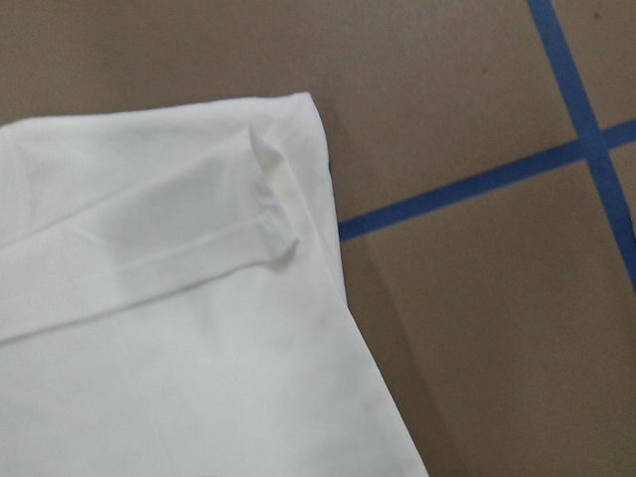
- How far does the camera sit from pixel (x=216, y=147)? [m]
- about 0.230 m
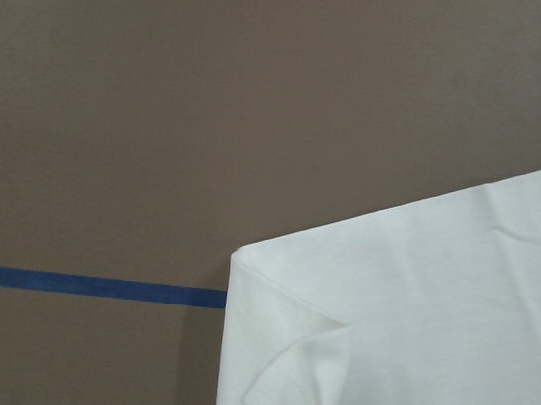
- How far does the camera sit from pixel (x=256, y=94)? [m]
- about 0.259 m
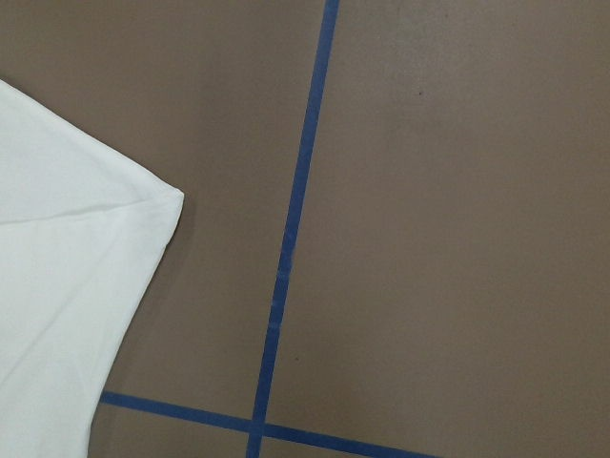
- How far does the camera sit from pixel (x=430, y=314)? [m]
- about 0.322 m
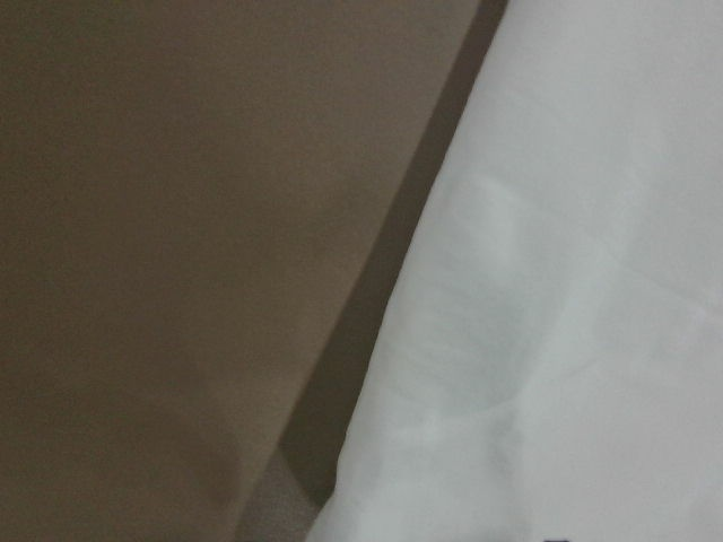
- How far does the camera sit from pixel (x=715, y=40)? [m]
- about 0.170 m
